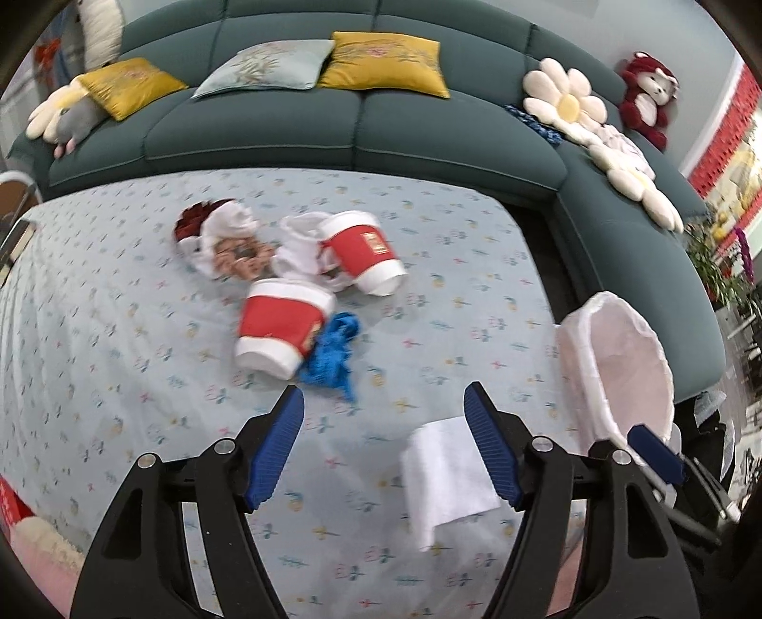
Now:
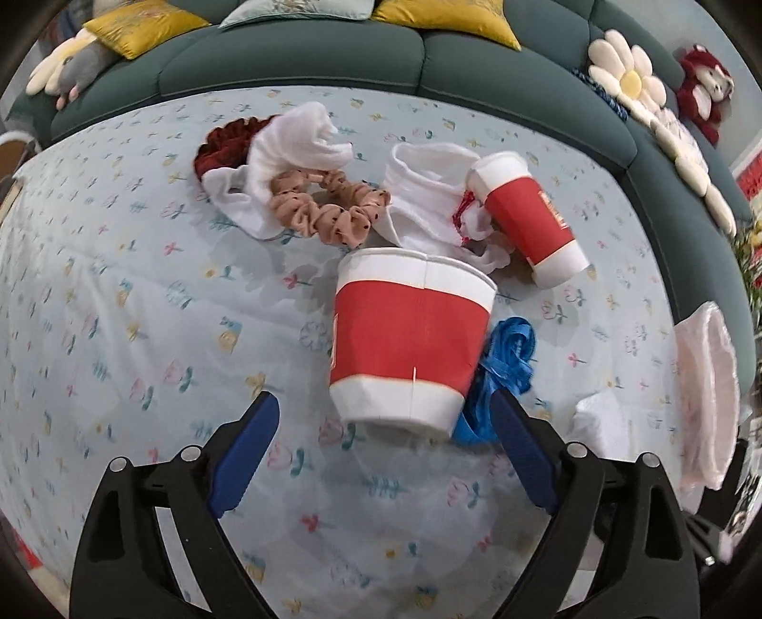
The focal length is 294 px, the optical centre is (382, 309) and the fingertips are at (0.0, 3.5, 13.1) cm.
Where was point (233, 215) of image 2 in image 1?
[196, 265]
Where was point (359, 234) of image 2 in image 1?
[255, 273]
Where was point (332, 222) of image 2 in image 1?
[240, 267]
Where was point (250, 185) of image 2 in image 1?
[204, 249]
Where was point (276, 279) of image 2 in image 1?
[219, 300]
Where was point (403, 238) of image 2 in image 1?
[285, 273]
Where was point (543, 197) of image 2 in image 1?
[367, 236]
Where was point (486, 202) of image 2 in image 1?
[332, 245]
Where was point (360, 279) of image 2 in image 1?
[252, 296]
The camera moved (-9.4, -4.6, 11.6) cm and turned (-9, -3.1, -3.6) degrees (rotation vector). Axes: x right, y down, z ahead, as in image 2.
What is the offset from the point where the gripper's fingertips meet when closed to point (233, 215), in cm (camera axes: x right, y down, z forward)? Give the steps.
In image 1: (196, 265)
Lens distortion: too large to triangulate
Depth: about 17.8 cm
Right of the camera: about -10.4 cm
Down from the camera: about -6.5 cm
From the fingertips = (right, down, depth) - fingertips = (-10.4, -6.5, 17.8) - (0.0, 3.5, 13.1) = (-10.4, -10.0, 4.7) cm
Between the fingers? no
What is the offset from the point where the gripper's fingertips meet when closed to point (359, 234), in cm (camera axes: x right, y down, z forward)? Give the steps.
In image 1: (255, 273)
Lens distortion: too large to triangulate
Depth: about 14.6 cm
Right of the camera = (x - centre x) * depth / focal length = (359 - 382) * 14.6 / 294 = -1.1 cm
Down from the camera = (y - centre y) * depth / focal length = (234 - 309) * 14.6 / 294 = -3.7 cm
From the fingertips = (right, down, depth) - fingertips = (-1.1, -3.7, 14.6) - (0.0, 3.5, 13.1) = (-1.1, -7.2, 1.5) cm
Between the fingers? no
